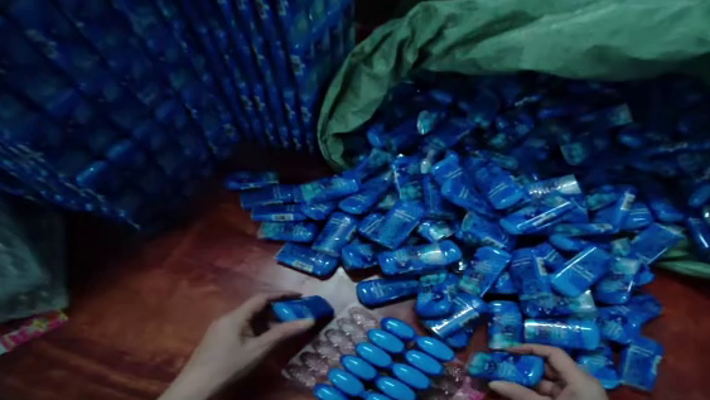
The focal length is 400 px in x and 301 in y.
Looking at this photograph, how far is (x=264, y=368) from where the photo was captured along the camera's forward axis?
384mm

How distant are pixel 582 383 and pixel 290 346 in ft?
0.900

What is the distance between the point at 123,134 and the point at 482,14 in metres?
0.359

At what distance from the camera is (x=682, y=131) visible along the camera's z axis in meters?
0.475

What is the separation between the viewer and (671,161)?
0.472 m

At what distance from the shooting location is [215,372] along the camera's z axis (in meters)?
0.284

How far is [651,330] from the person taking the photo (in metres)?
0.391

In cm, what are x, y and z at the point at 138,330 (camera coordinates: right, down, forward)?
(-23.4, 18.8, 41.5)

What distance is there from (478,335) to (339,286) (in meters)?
0.169

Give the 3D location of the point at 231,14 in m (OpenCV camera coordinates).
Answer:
(-0.108, -0.211, 0.402)

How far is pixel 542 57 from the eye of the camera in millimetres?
375

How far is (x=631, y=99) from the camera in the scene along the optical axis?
1.772 ft

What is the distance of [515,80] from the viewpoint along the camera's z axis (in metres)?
0.551

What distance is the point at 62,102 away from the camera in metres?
0.352

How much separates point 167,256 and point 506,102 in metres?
0.501

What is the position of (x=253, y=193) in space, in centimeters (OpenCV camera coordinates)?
(-12.9, -0.7, 52.6)

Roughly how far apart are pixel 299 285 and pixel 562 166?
1.219 ft

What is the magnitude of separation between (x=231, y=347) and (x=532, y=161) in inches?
16.52
